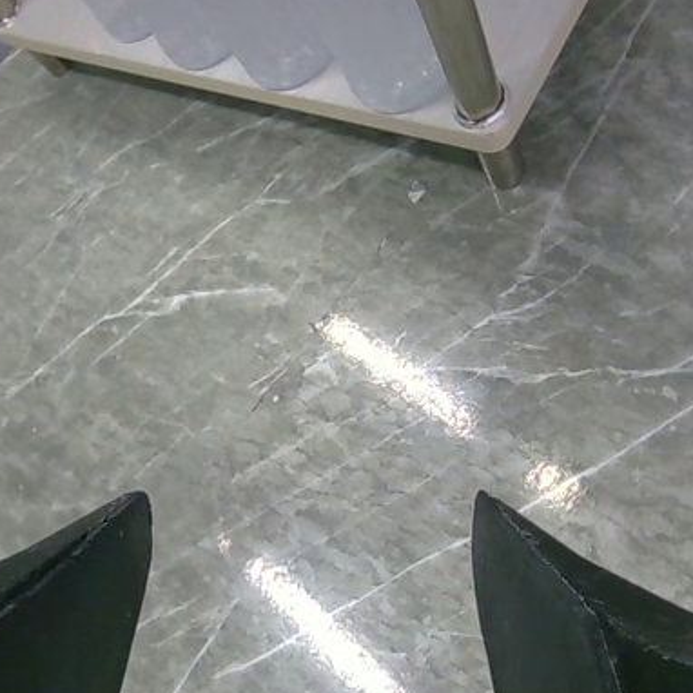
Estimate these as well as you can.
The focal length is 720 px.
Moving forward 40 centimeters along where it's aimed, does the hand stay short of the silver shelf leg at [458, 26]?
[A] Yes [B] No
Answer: B
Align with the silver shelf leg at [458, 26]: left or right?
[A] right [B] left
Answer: A
